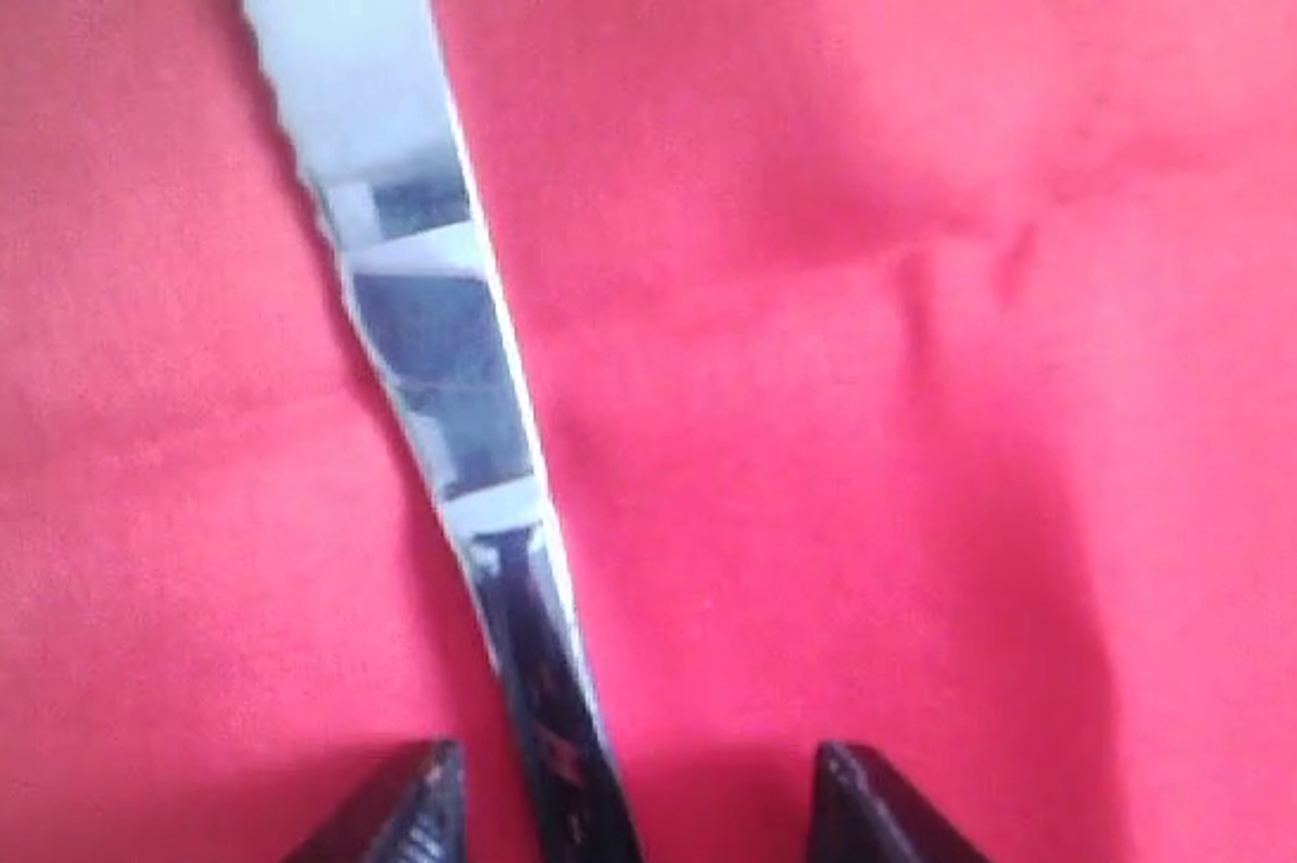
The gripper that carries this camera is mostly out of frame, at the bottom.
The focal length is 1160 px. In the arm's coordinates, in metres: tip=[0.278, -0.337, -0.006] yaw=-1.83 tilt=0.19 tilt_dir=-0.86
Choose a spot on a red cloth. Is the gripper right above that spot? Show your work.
Red cloth: at (961, 333)
Going straight down, the gripper lands at: (643, 804)
Gap right in the picture ~ 0.034 m
Gap up in the picture ~ 0.049 m
Picture right, in the arm's axes = (cos(yaw), sin(yaw)) = (cos(-1.83), sin(-1.83)) = (-0.256, -0.967)
Picture up, in the arm's axes = (-sin(yaw), cos(yaw)) = (0.967, -0.256)
Move = gap right * picture right + gap up * picture up = 0.034 * (-0.256, -0.967) + 0.049 * (0.967, -0.256) = (0.039, -0.045) m
Goal = tip + move = (0.278, -0.337) + (0.039, -0.045) = (0.317, -0.382) m
Length of the move = sqrt(0.039**2 + (-0.045)**2) = 0.060 m
Lined up (within 0.02 m)? 0.060 >= 0.02, so no
